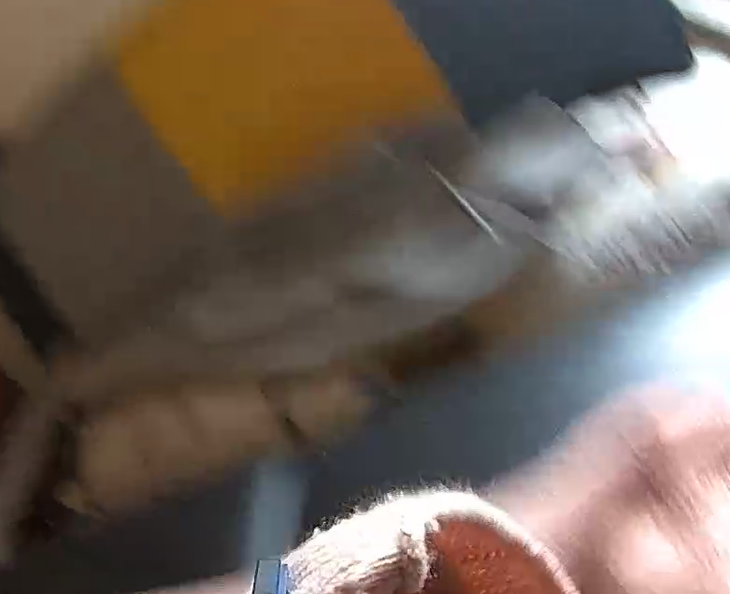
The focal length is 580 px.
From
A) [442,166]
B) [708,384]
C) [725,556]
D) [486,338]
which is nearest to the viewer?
[725,556]

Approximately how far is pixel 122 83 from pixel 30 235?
0.357m

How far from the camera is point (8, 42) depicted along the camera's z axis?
89.8 cm

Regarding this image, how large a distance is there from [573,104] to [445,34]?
19.4 cm

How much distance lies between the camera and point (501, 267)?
0.561 m

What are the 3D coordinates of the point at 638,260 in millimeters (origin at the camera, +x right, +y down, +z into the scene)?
(269, -46, 523)

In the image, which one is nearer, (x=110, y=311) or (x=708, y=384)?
(x=708, y=384)

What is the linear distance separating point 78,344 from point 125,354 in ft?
0.795

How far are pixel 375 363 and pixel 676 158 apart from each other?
16.13 inches

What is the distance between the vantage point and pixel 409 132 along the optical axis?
725 mm

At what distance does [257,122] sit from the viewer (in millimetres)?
814

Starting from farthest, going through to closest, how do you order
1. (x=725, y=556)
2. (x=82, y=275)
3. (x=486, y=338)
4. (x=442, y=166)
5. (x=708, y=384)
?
(x=82, y=275) > (x=442, y=166) > (x=486, y=338) > (x=708, y=384) > (x=725, y=556)

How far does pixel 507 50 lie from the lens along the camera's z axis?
0.731 metres

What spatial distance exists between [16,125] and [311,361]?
0.856 meters

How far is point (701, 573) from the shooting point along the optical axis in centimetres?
18.0

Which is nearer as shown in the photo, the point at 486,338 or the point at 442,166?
the point at 486,338

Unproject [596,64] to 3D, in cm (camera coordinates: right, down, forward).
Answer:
(32.5, -33.7, 71.6)

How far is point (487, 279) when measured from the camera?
56.2cm

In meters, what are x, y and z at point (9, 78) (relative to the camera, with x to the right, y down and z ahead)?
(-0.677, -0.479, 0.937)

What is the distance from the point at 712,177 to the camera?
0.519 m

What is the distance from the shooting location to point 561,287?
1.818 ft

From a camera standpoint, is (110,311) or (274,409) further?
(110,311)

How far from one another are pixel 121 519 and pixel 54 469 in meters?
0.429
